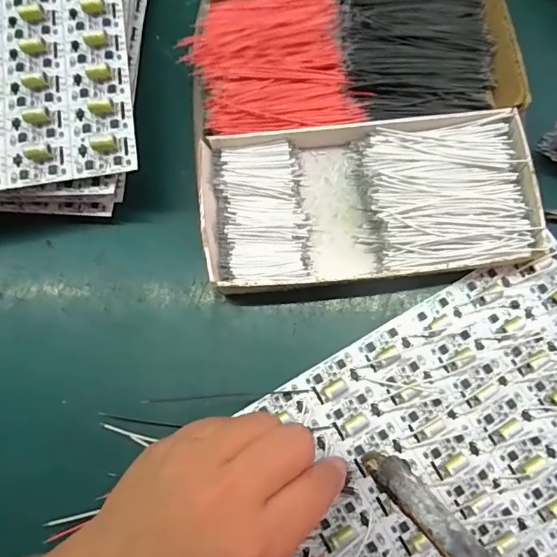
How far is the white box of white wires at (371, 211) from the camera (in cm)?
27.2
